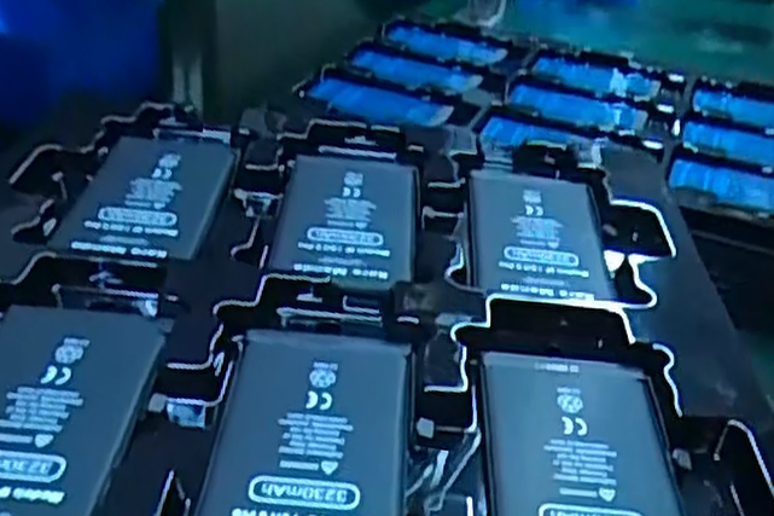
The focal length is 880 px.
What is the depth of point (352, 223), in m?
0.285
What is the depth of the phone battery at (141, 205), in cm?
29.0
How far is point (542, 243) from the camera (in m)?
0.287
